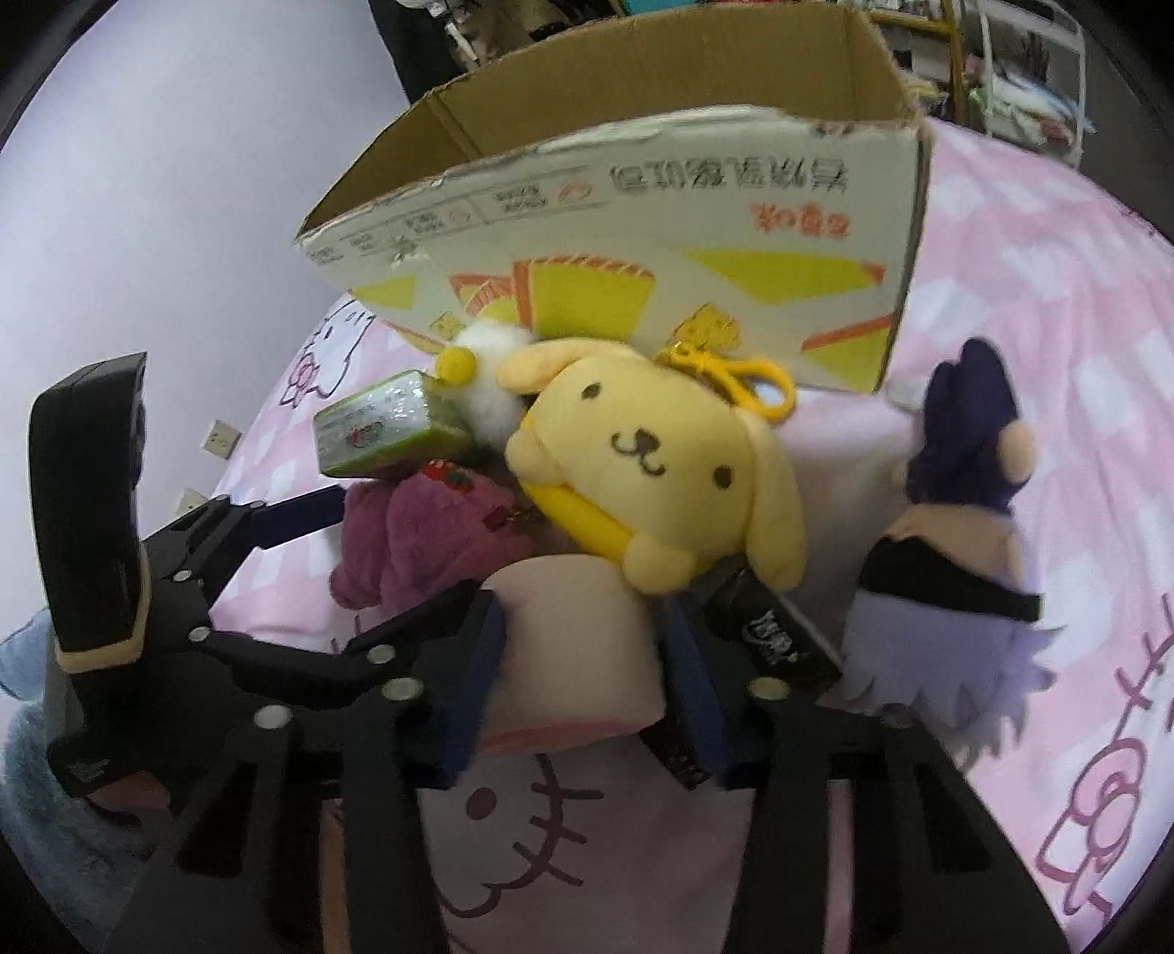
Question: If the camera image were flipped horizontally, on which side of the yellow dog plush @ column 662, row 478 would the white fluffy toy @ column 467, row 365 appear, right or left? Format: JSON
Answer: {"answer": "right"}

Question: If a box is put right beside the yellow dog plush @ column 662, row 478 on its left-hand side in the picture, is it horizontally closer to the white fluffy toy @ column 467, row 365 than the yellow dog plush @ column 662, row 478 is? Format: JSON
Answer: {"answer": "yes"}

